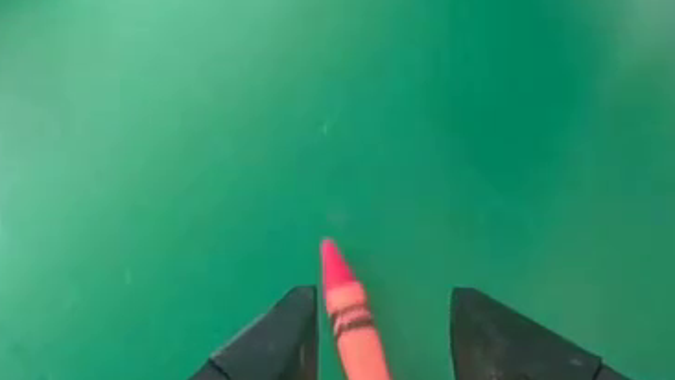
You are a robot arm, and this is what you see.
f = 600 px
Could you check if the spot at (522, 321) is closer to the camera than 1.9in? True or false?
false
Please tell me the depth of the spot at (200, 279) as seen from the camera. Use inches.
roughly 6.1in
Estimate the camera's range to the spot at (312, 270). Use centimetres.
roughly 15.2cm
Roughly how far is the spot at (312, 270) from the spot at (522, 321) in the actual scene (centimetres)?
roughly 7.2cm
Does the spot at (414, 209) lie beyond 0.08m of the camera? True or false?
true
